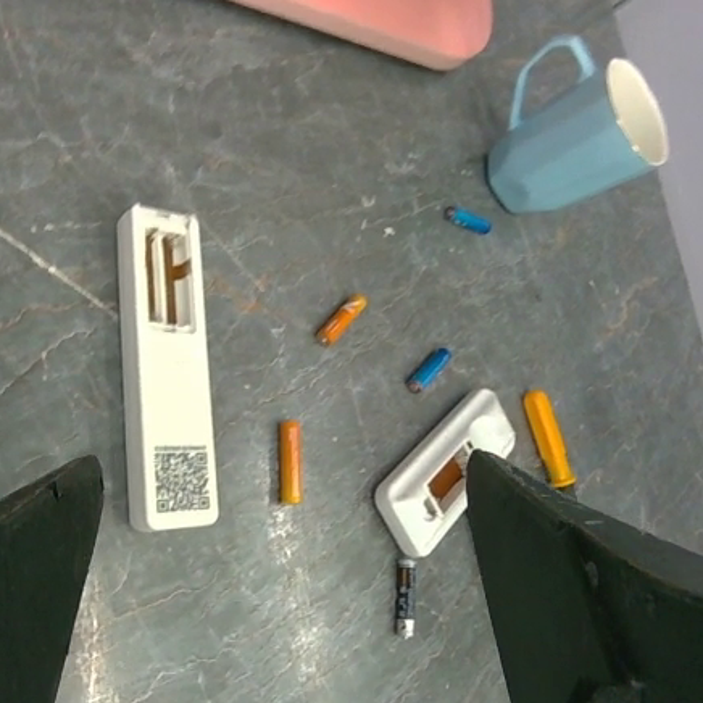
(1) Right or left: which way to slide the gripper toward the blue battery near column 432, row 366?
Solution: My answer: right.
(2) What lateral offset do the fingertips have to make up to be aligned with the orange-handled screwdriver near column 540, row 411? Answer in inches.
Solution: Maybe 7.4in right.
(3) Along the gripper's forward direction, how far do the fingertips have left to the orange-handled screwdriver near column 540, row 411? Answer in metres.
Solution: Looks like 0.205m.
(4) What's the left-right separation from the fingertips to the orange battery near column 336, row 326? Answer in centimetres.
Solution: 3.0cm right.
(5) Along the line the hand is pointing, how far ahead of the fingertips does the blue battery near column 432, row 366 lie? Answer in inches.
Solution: The blue battery near column 432, row 366: 7.6in.
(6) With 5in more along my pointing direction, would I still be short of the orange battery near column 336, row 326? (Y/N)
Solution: Y.
